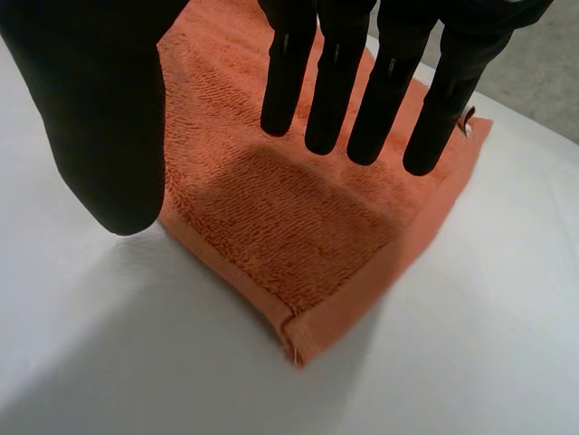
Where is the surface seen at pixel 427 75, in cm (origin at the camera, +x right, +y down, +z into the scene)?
(21.8, -21.5, 54.8)

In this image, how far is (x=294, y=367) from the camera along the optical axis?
0.12 m

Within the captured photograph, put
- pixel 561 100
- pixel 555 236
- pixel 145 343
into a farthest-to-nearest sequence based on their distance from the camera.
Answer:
pixel 561 100, pixel 555 236, pixel 145 343

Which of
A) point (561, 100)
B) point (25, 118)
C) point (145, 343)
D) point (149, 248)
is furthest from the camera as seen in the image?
point (561, 100)

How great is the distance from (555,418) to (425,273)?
7.2 cm

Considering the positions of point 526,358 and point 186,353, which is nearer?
point 186,353

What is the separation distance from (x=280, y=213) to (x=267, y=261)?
0.098 ft

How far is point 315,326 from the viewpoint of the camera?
129 millimetres

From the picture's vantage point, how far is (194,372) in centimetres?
10.3

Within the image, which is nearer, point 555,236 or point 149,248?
point 149,248

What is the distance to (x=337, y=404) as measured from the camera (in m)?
0.11

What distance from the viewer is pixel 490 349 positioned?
0.15 meters

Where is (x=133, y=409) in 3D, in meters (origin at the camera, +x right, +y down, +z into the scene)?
(-0.039, 0.050, 0.091)

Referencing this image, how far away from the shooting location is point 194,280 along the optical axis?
12.6cm

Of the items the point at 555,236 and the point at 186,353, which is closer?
the point at 186,353

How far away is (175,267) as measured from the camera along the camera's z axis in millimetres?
127

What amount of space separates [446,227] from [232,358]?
157 millimetres

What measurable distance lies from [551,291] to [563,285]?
1.7 centimetres

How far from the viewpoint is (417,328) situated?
14.6 centimetres

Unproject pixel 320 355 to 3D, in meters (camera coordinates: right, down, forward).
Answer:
(0.012, 0.049, 0.122)

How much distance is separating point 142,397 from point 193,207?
0.08 metres

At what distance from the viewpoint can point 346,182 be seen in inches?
7.89

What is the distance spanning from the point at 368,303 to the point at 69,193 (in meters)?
0.12
